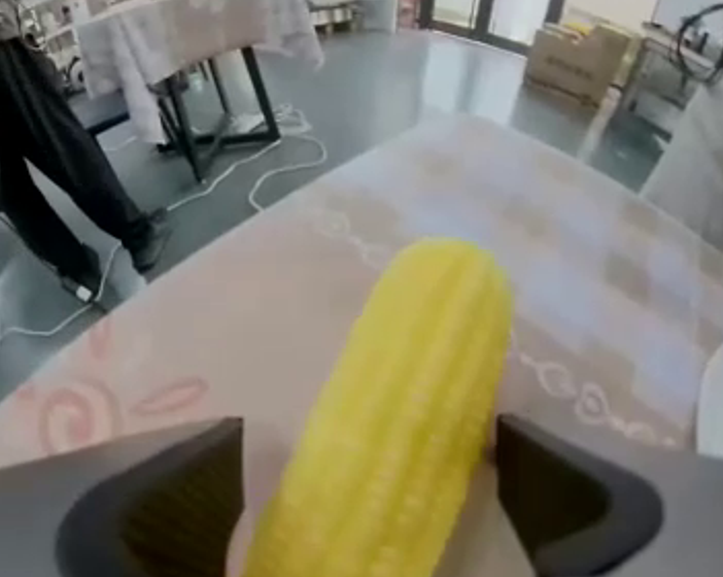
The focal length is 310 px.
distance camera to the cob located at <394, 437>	3.5 inches
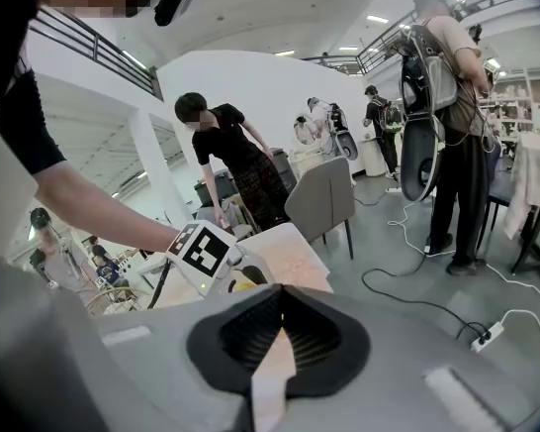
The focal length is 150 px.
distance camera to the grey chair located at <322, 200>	28.3 inches
